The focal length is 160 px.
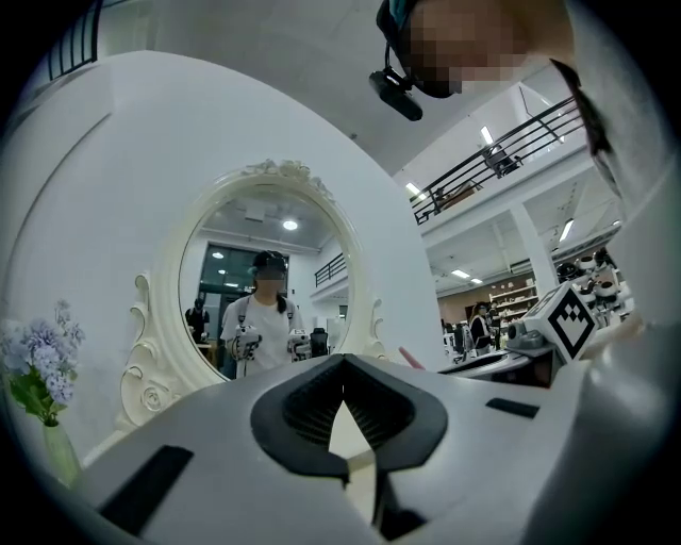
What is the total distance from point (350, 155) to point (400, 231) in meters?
0.538

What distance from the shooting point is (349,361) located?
0.322ft

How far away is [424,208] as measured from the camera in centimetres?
298.5

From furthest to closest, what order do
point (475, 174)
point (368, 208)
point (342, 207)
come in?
point (475, 174)
point (368, 208)
point (342, 207)

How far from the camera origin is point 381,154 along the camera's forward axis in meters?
3.483

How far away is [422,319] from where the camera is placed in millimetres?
695

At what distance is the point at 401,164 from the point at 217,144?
14.518 ft

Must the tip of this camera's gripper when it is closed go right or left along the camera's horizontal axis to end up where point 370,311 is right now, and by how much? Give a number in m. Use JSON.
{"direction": "right", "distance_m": 0.079}

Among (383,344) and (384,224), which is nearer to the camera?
(383,344)

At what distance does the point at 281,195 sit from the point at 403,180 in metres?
4.506

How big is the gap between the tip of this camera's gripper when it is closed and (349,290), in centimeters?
38.1

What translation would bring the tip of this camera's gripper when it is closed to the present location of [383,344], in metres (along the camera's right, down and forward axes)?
(0.125, 0.170, 0.367)

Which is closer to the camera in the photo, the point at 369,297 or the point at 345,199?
the point at 369,297

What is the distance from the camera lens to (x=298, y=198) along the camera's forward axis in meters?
0.498

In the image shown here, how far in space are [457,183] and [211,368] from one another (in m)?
4.037

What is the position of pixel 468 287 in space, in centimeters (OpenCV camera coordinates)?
(470.5, 50.8, 503.2)

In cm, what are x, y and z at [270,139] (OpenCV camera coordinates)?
(-28.0, -53.2, 49.5)

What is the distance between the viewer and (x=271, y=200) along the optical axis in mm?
448

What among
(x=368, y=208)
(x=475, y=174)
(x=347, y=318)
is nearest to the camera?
(x=347, y=318)

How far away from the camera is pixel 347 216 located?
534 millimetres

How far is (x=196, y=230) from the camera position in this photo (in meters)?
0.296

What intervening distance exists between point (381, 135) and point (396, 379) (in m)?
4.604

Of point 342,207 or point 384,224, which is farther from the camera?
point 384,224

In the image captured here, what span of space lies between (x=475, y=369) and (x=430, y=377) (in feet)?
0.416

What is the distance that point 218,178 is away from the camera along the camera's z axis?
1.070 feet

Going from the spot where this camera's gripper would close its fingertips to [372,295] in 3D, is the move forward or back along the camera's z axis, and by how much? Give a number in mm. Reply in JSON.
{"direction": "forward", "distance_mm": 385}

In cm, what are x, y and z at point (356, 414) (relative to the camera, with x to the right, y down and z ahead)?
(1.0, 9.0, 8.3)
